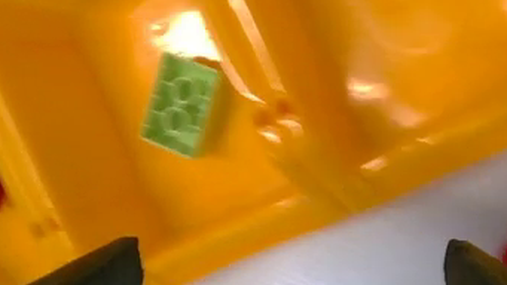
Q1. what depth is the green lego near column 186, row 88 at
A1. I'd estimate 0.294 meters.

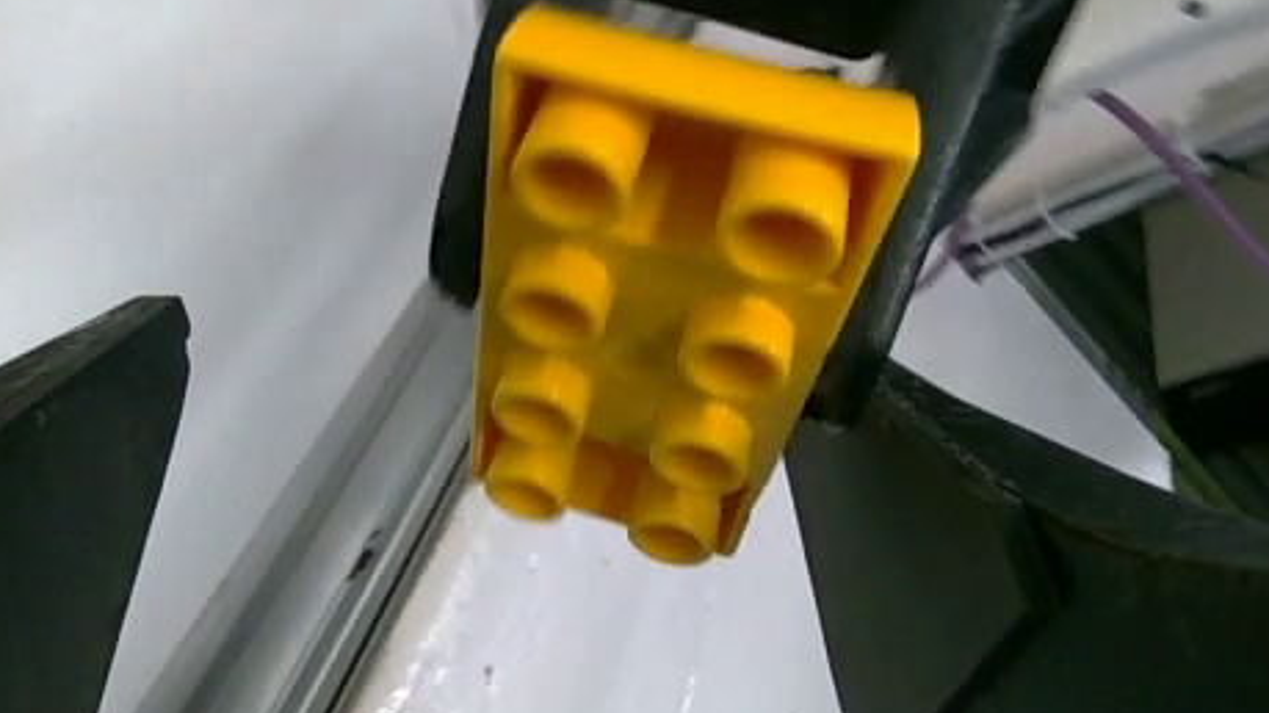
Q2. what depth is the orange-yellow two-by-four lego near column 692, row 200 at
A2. I'd estimate 0.090 meters.

